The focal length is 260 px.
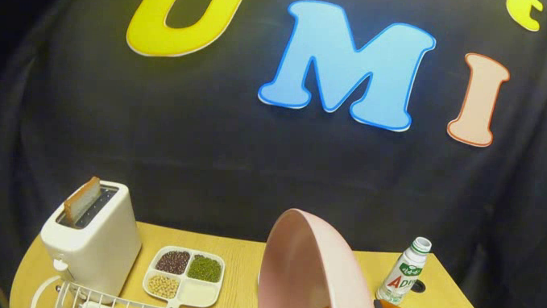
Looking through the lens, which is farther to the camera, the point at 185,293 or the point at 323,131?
the point at 323,131

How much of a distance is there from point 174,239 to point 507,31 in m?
1.12

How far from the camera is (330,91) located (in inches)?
21.84

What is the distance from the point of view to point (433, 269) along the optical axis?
576 millimetres

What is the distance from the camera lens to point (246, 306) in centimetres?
41.7

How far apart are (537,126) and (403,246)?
668mm

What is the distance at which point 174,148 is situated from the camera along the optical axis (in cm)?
59.7

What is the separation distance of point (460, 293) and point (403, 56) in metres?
0.71

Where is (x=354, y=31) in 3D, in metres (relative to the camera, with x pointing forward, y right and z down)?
(0.516, 0.150, -0.320)

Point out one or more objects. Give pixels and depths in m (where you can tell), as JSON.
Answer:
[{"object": "small tray", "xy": [185, 276], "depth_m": 0.457}, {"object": "little bottle", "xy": [404, 272], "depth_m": 0.394}, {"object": "white toaster", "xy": [93, 242]}]

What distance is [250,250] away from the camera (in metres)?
0.61

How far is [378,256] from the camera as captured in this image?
25.28 inches

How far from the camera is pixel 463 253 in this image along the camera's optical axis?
68.5 cm

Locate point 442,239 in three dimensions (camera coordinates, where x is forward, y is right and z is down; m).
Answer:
(0.665, 0.524, 0.302)

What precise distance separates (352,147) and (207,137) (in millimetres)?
332

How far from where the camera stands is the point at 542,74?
19.21 inches

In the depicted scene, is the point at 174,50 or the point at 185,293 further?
the point at 174,50
